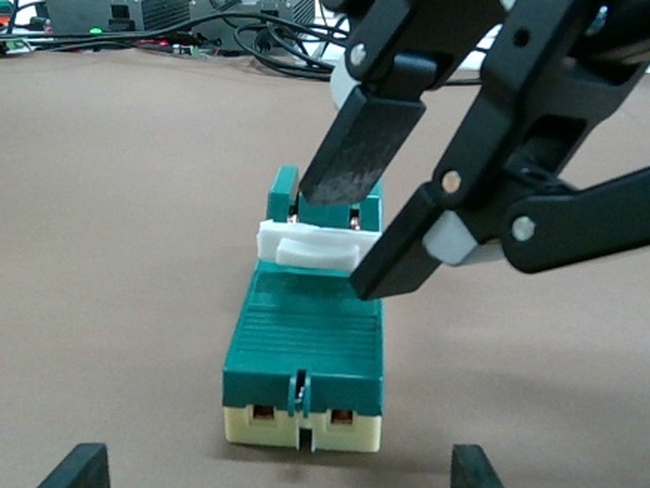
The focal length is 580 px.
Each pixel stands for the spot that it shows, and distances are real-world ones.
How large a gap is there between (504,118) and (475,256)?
0.035 m

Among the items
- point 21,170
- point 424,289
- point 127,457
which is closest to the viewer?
point 127,457

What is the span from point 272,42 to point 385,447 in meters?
0.561

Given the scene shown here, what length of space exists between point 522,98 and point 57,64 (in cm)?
61.6

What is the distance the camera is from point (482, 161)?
0.397 ft

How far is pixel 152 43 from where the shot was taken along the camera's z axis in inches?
26.98

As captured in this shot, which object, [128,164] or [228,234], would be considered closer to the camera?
[228,234]

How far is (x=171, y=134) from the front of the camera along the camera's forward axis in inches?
16.24

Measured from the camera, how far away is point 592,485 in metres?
0.152

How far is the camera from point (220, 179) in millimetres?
341

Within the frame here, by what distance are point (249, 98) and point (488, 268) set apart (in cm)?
31.5

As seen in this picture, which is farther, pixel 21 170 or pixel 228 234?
pixel 21 170

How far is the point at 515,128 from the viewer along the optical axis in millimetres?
116

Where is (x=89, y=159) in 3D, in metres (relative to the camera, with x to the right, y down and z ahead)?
(-0.148, -0.053, 0.365)

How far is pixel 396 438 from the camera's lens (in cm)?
16.6

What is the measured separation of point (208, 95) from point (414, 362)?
0.375 meters

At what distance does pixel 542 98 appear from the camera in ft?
0.373

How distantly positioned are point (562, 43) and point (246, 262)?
0.176 meters

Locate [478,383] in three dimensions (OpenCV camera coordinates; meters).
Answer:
(0.051, 0.046, 0.188)

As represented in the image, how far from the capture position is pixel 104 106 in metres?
0.477

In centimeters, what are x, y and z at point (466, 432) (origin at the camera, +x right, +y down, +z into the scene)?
(4.2, 5.6, 16.8)

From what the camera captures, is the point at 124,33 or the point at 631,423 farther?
the point at 124,33

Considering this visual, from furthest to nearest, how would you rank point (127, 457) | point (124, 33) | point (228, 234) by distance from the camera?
point (124, 33)
point (228, 234)
point (127, 457)
